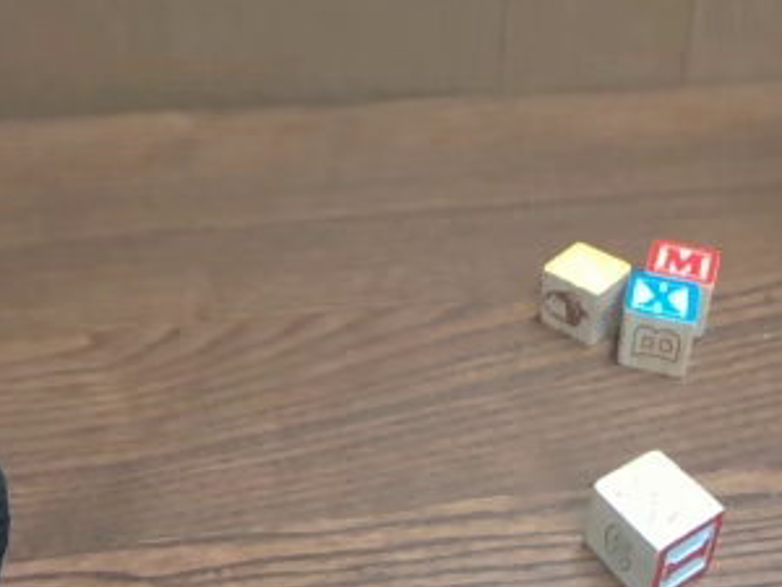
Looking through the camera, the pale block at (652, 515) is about twenty-seven centimetres away.
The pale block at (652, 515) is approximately four centimetres in width.
